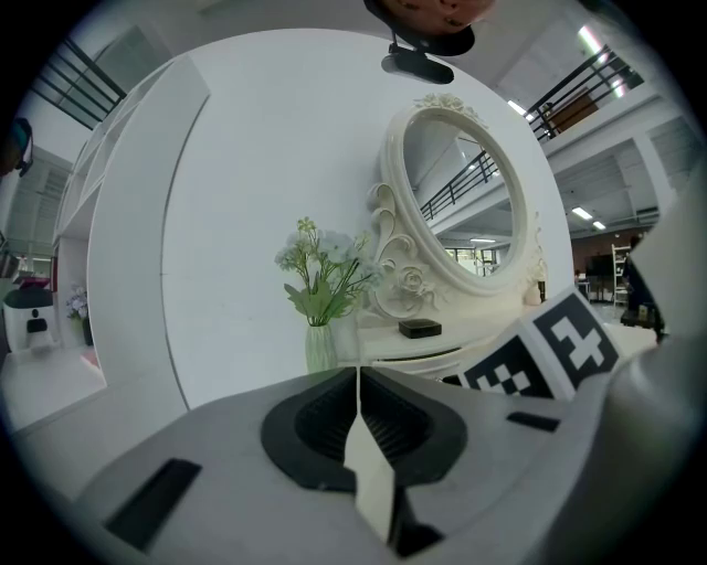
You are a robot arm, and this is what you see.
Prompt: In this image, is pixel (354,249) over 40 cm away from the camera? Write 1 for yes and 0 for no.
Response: 0

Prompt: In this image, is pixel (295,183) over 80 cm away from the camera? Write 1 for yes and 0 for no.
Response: 0

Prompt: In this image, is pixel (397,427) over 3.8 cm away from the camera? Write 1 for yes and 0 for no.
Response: 1

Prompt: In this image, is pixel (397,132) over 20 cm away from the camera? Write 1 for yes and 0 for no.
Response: 1

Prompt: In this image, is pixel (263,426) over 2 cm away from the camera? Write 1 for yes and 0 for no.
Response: 1

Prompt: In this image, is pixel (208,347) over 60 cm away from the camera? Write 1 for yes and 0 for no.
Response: 0

